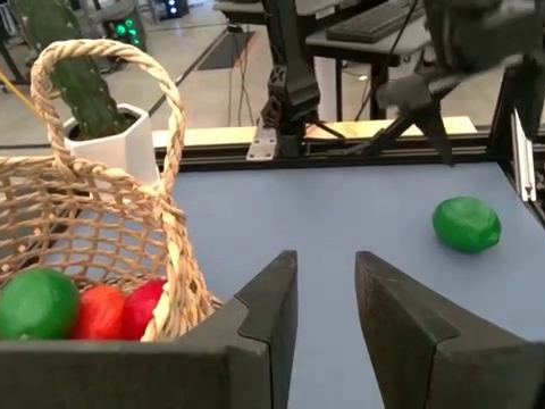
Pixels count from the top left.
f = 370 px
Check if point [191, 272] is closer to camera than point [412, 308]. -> no
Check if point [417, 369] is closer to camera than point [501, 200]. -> yes
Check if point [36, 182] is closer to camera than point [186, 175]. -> yes
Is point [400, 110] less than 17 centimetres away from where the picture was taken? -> no
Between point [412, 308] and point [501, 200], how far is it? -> 57.0 centimetres
